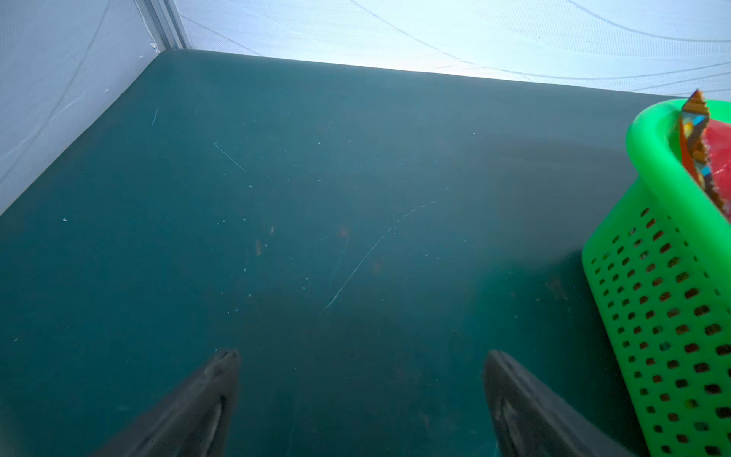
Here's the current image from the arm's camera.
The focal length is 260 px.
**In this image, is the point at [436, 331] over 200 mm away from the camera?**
No

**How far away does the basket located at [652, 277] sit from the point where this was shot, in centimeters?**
13 cm

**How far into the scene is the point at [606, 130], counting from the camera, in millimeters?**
304 mm

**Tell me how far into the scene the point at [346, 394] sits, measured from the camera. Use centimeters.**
14 cm

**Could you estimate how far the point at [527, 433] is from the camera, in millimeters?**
75 mm

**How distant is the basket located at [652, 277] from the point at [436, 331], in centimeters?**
11 cm

